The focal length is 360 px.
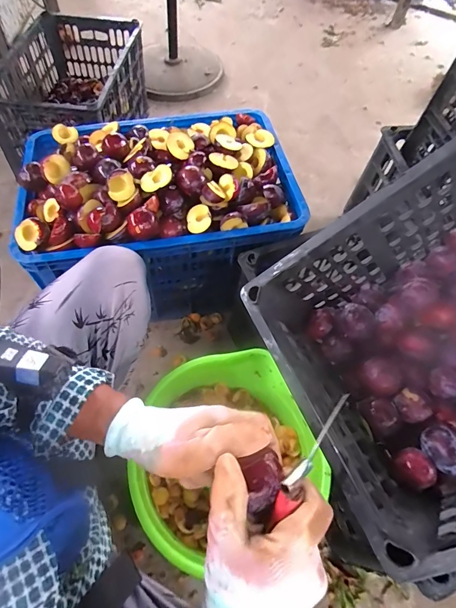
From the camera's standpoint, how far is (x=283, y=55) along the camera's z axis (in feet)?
4.72

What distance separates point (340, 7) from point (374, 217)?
6.021ft

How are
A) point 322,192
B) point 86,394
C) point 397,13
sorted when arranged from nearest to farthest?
point 86,394
point 322,192
point 397,13

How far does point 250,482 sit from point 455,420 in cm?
39.6

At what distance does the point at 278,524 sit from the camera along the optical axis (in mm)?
279

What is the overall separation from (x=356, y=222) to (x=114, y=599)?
48.0 cm

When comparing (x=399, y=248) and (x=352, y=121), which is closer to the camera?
(x=399, y=248)

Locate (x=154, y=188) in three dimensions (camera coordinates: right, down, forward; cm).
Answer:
(-13.2, -20.6, 60.0)

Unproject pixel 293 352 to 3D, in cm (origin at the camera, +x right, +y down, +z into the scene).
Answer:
(8.8, 6.4, 51.7)

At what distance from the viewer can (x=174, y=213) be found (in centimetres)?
63.1

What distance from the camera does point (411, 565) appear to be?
1.186 ft

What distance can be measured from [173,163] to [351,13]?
165.0 centimetres

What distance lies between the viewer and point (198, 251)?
2.150 feet

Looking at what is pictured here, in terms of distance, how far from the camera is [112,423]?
1.000ft

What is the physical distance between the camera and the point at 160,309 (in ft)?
2.75

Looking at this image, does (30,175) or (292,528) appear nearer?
(292,528)

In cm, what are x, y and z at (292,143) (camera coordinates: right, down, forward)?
(21.7, -56.0, 121.1)

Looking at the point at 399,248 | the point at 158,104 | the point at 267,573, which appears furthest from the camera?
the point at 158,104

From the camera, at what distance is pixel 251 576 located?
0.878ft

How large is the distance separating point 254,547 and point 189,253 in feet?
1.54

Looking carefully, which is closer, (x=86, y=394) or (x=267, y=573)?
(x=267, y=573)

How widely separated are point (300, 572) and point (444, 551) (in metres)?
0.17

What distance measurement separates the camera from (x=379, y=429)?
0.54 metres
